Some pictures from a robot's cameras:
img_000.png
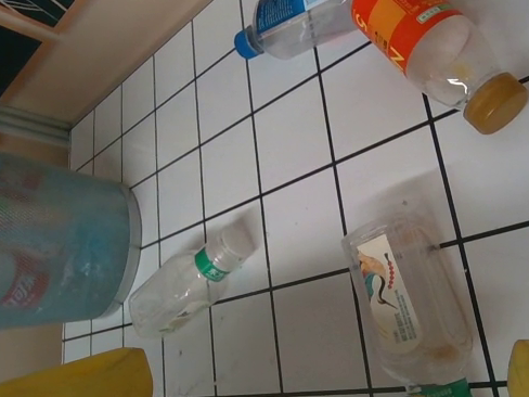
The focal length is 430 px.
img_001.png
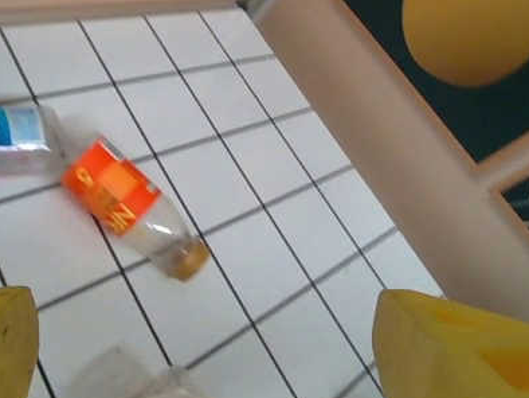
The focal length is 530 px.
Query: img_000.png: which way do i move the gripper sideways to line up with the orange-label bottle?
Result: Right
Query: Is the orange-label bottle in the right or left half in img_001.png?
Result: Left
